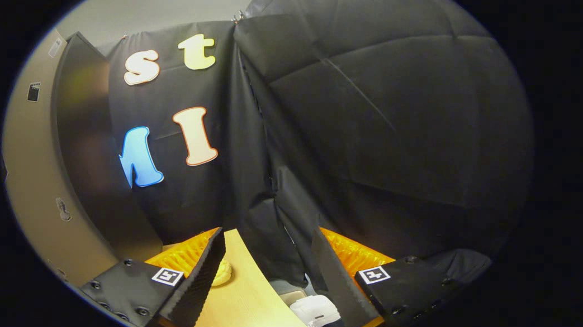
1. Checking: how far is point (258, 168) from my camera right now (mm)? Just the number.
961
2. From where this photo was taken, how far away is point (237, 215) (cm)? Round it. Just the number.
101
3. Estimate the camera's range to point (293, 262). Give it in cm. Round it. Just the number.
97
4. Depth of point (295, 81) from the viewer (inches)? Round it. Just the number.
20
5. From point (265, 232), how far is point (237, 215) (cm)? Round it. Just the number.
21
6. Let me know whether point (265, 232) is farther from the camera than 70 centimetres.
yes
